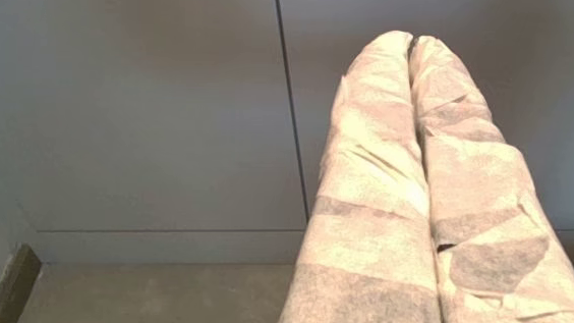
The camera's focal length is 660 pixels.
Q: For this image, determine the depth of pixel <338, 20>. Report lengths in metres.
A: 0.756 m.
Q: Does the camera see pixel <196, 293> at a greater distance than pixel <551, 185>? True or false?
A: True.
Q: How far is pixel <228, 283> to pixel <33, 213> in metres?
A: 0.328 m.
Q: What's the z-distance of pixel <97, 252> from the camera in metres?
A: 1.170 m.
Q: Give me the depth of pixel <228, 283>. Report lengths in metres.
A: 1.166 m.
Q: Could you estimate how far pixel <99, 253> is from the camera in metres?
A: 1.170 m.
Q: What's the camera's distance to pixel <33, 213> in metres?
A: 1.078 m.
